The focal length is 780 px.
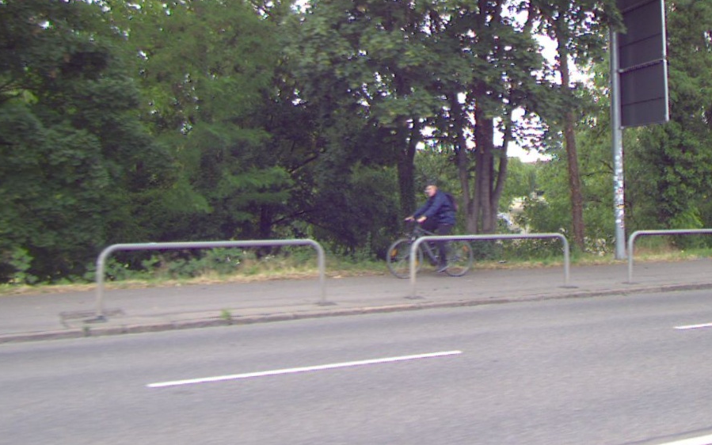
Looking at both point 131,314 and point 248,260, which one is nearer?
point 131,314

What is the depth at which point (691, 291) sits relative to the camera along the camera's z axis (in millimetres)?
11853

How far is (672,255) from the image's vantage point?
17.2 meters

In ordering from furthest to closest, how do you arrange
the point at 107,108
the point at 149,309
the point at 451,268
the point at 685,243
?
the point at 685,243, the point at 107,108, the point at 451,268, the point at 149,309

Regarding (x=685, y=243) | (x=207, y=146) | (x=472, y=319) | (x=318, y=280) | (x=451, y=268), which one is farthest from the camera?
(x=207, y=146)

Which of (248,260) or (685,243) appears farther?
(685,243)

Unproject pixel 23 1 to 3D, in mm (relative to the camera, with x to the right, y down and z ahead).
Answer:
(-6450, -4132, 15097)

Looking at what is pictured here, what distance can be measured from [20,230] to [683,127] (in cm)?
1618

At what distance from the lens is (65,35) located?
19.5m

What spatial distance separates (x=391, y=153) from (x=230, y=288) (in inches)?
356

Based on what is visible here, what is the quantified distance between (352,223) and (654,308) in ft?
84.3

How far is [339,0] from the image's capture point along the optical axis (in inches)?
569

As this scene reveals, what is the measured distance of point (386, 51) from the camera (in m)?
13.3

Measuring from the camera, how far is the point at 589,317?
30.4 ft

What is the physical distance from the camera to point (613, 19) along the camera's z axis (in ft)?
51.9

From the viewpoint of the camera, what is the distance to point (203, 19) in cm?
1887

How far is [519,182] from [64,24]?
584 inches

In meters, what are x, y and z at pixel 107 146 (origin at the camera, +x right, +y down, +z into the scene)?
(-5.39, -1.59, 17.00)

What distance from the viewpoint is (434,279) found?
42.0 feet

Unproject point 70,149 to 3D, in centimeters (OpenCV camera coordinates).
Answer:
(-550, -137, 1517)

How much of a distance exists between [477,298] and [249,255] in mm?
5818

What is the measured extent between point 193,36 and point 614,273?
1162 cm

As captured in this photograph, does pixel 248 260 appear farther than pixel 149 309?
Yes
